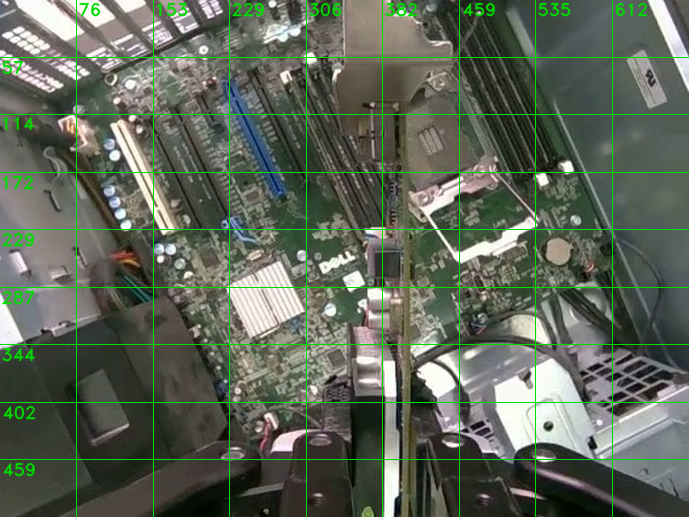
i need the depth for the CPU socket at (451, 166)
~0.376 m
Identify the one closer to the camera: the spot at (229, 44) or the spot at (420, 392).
the spot at (420, 392)
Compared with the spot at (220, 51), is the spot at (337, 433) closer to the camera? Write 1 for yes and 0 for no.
1
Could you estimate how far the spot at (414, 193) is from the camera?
~0.374 m
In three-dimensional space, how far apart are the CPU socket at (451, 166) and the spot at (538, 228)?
~0.080 m
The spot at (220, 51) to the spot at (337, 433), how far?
~0.332 m
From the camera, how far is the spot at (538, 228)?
~0.382 m
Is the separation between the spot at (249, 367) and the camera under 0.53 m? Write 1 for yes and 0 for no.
1
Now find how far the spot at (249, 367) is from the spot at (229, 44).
~0.237 m
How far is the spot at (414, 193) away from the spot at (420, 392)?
~0.245 m
